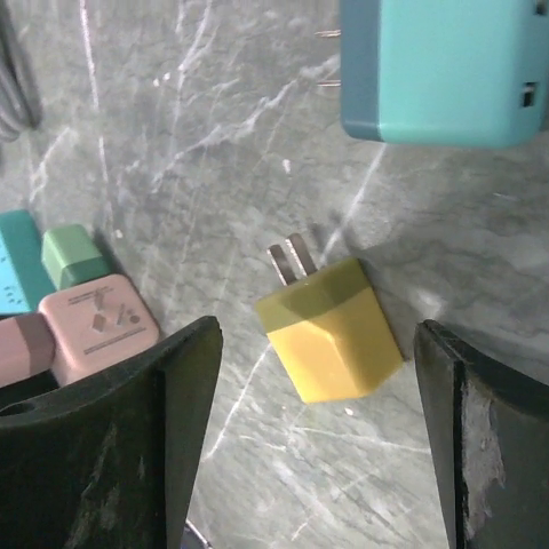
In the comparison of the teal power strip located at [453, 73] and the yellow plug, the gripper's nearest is the yellow plug.
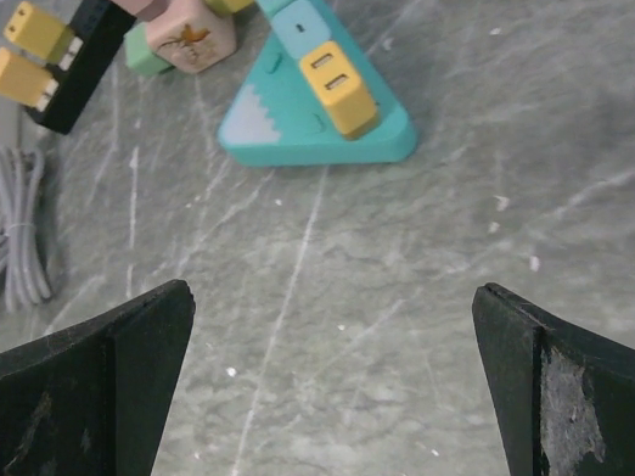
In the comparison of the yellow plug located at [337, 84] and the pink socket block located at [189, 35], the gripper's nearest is the yellow plug.
